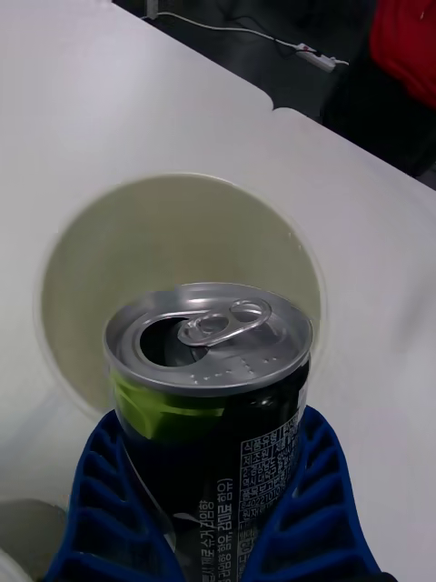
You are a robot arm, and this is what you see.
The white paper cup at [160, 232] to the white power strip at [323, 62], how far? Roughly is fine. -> The distance is about 2144 millimetres.
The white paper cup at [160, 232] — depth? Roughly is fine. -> Roughly 337 millimetres from the viewpoint.
